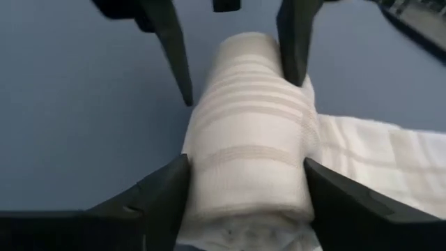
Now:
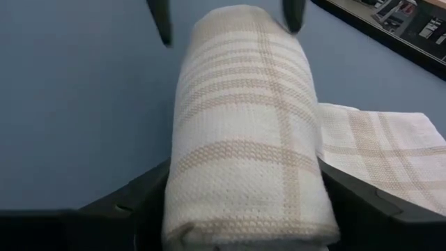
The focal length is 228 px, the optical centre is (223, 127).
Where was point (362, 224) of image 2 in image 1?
on the gripper
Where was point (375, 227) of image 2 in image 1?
on the gripper
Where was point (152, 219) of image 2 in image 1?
on the gripper
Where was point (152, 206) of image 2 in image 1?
on the gripper
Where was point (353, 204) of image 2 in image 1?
on the gripper
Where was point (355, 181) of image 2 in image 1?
on the gripper
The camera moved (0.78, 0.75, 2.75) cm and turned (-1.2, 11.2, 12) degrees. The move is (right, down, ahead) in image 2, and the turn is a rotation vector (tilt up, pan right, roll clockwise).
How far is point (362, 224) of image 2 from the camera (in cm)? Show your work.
Same point in image 1: it moves with the camera, so can't triangulate
Estimated depth: about 6.8 cm
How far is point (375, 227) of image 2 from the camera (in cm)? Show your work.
Same point in image 1: it moves with the camera, so can't triangulate
Estimated depth: about 6.2 cm
